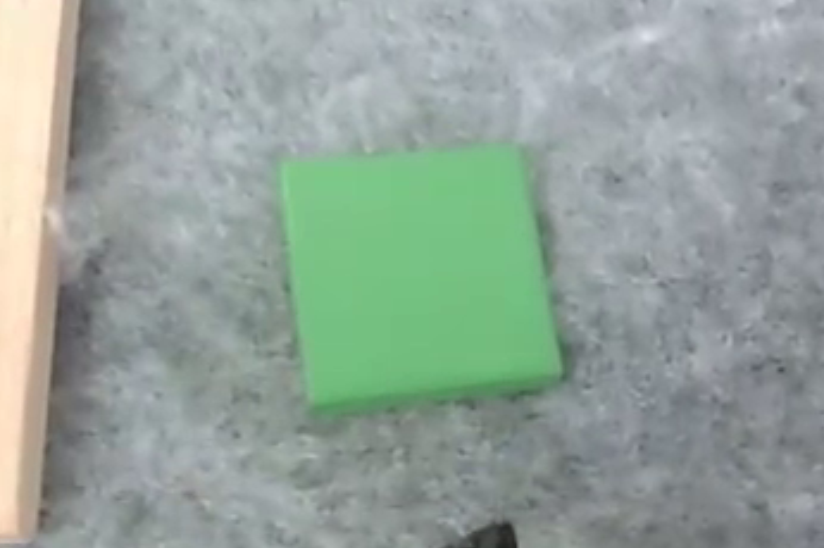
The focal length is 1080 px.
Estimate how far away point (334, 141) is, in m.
0.164
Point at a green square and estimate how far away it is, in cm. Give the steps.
Position in the image: (417, 279)
Edge pixels: (289, 288), (544, 260)
Apparent size = √((544 - 289)² + (288 - 260)²) = 257 px
Actual size ≈ 3.6 cm
Distance = focal length × actual size / apparent size = 1080 × 3.6 / 257 = 15.1 cm
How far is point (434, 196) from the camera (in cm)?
15.7
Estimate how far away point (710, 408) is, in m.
0.165
